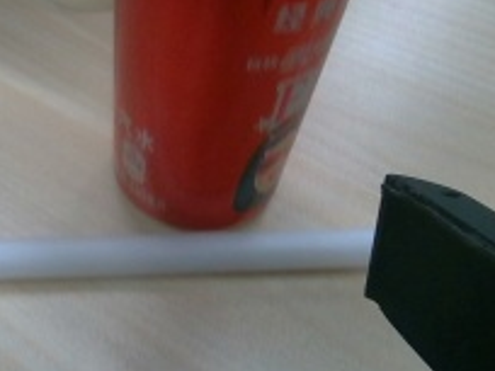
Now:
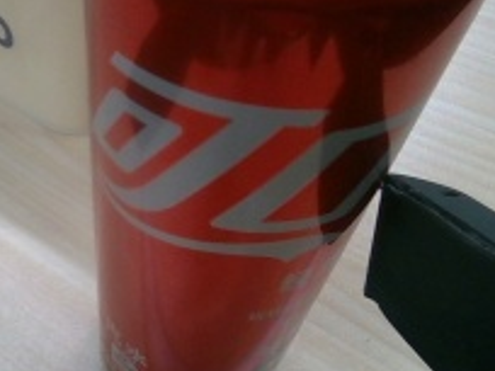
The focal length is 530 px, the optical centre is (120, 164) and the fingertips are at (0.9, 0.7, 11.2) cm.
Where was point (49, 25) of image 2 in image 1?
out of view
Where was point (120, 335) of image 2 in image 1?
[131, 124]
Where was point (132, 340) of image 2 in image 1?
[141, 124]
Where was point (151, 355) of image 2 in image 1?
[158, 139]
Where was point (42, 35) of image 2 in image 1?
out of view
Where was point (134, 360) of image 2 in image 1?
[142, 147]
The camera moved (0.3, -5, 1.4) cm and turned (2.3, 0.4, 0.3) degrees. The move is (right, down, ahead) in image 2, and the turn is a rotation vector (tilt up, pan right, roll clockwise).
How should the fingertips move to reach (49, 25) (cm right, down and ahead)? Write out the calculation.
In image 1: out of view, so can't triangulate
Depth by eye ~ 19.7 cm
Right of the camera = (x - centre x) * depth / focal length = (49 - 120) * 19.7 / 530 = -2.6 cm
Down from the camera = (y - centre y) * depth / focal length = (25 - 164) * 19.7 / 530 = -5.2 cm
Offset = (right, down, depth) - fingertips = (-2.6, -5.2, 19.7) - (0.9, 0.7, 11.2) = (-3.5, -5.9, 8.5) cm
Is that point where the fingertips would close? no
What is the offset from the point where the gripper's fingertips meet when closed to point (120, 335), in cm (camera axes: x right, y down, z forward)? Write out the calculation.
In image 1: (131, 124)
Lens distortion: small
Corrected for the turn = (131, 124) rotated by (-2.3, -0.4, -0.3) degrees = (127, 145)
Parallax in y = 145 - 335 = -190 px
Pixels from centre = 145 - 164 = -19 px
Depth = (focal length * move down - pixels from centre * move ahead) / parallax = (530 * (-5) - (-19) * 1.4) / (-190) = (-2650 - (-26.6)) / (-190) = -2623.4 / (-190) = 13.8 cm
Right of the camera = (x - centre x) * depth / focal length = (120 - 120) * 13.8 / 530 = 0.0 cm
Down from the camera = (y - centre y) * depth / focal length = (335 - 164) * 13.8 / 530 = 4.5 cm
Offset = (right, down, depth) - fingertips = (0.0, 4.5, 13.8) - (0.9, 0.7, 11.2) = (-0.9, 3.8, 2.6) cm
Is that point where the fingertips would close? no
